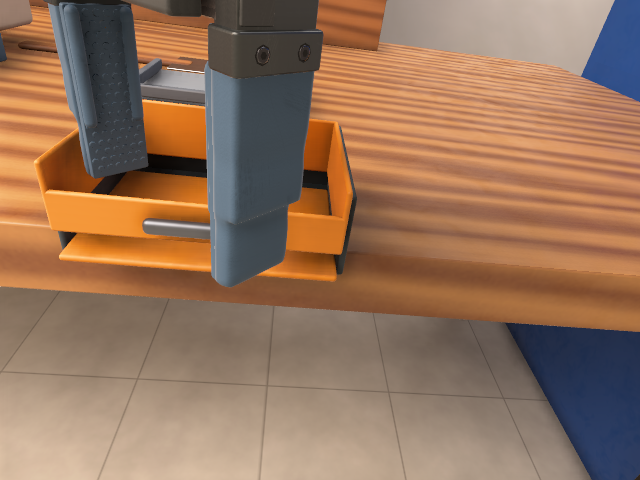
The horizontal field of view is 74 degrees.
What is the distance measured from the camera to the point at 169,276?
0.27 metres

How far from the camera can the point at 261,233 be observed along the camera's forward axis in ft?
0.48

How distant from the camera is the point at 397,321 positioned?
4.161 feet

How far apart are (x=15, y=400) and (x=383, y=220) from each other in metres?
1.00

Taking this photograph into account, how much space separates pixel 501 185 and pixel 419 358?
87.1 cm

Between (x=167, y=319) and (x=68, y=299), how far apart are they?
28.5cm

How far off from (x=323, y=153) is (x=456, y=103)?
396 mm

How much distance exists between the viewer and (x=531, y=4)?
156.9 cm

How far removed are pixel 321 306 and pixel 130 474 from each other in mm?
763

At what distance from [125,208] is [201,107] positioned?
0.10 metres

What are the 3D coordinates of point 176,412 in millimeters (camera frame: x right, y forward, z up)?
(-316, 935, -380)

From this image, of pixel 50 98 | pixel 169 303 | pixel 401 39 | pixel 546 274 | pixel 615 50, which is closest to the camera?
pixel 546 274

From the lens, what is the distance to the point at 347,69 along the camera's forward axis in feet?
2.32

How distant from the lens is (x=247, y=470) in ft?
2.79

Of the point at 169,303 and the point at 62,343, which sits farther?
the point at 169,303

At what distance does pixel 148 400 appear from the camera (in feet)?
3.12

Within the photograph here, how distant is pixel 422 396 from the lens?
1.05 meters

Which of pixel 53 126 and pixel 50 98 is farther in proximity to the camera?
pixel 50 98

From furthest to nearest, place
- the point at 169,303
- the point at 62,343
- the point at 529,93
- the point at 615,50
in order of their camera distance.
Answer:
1. the point at 169,303
2. the point at 62,343
3. the point at 615,50
4. the point at 529,93

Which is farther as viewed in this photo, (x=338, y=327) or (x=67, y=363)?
(x=338, y=327)

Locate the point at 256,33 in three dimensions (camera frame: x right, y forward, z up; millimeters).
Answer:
(-16, 104, 51)

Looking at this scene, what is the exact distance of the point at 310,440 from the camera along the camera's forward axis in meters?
0.92

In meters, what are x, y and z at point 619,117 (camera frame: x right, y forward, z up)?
(0.469, 0.665, 0.192)
